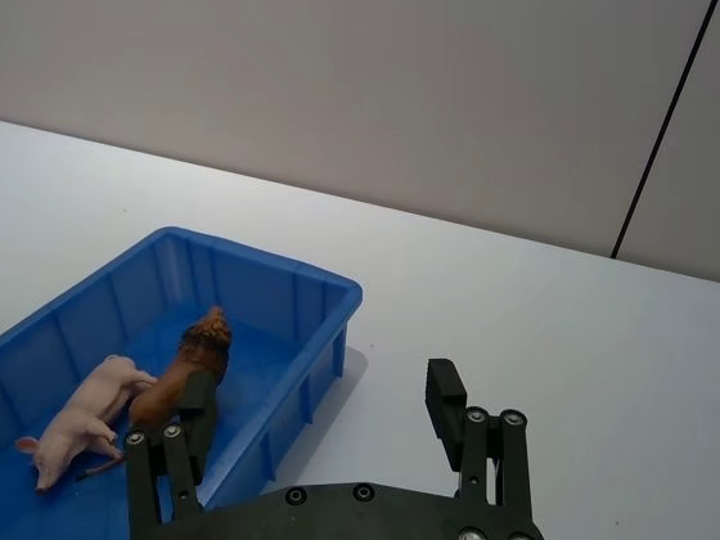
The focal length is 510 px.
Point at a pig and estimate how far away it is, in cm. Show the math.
Location: (79, 428)
Edge pixels: (67, 404), (118, 458)
Size in the image = √((118 − 67)² + (458 − 404)²) = 74 px
Actual size ≈ 4.6 cm
Distance = focal length × actual size / size in the image = 510 × 4.6 / 74 = 31.7 cm
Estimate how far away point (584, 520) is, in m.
0.283
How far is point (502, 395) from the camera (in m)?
0.356
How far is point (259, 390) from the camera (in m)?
0.356
